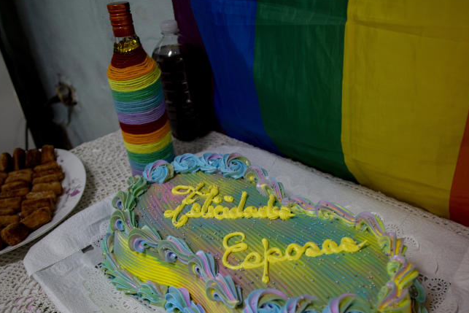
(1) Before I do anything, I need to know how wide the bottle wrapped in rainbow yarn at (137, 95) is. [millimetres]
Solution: 73 millimetres
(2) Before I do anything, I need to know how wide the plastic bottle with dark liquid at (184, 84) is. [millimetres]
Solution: 88 millimetres
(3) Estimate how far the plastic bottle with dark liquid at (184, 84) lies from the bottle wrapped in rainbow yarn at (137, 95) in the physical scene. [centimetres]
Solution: 19 centimetres
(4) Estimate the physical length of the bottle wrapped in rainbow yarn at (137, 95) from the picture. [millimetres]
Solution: 238 millimetres
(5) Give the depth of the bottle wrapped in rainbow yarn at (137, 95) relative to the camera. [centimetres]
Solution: 73 centimetres
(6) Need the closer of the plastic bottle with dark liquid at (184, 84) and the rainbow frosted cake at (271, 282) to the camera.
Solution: The rainbow frosted cake
